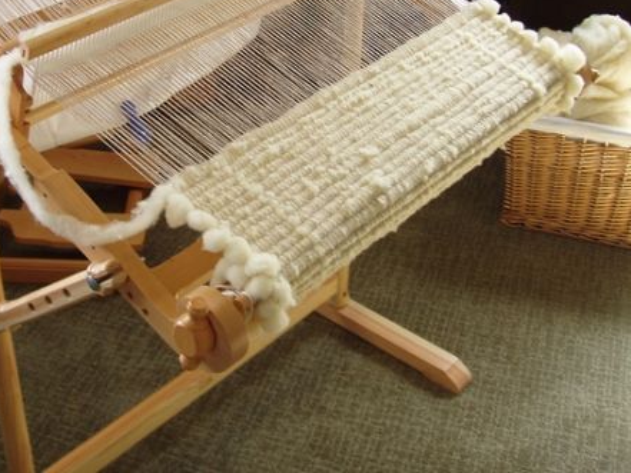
How far away from the viewer does the woven fabric at pixel (375, 146) sit, in meters? Format: JSON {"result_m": 1.73}
Which is the closer of the two, the wooden weaving loom at pixel (209, 106) or the wooden leg at pixel (397, 340)? Format: JSON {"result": "wooden weaving loom"}
